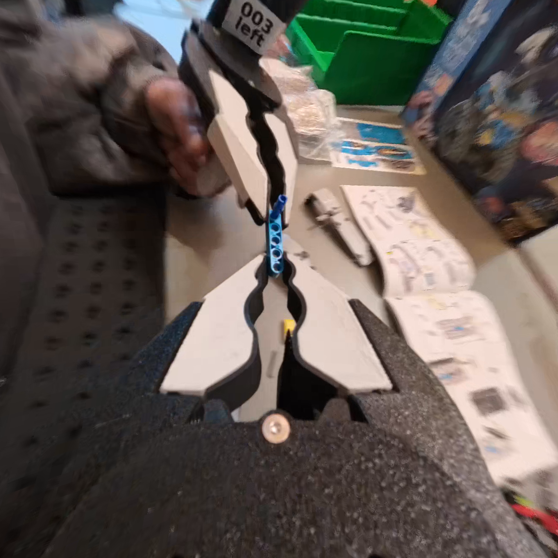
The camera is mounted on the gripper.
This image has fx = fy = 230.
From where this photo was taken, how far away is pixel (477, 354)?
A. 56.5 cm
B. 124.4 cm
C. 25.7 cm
C. 25.7 cm
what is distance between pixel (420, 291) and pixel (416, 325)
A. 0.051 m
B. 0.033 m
A. 0.051 m
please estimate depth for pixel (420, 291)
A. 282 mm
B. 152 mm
A. 282 mm
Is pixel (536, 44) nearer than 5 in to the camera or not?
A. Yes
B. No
B. No
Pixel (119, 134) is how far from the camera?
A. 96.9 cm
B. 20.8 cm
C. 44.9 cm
B. 20.8 cm
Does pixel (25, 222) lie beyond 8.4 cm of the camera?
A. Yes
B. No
A. Yes
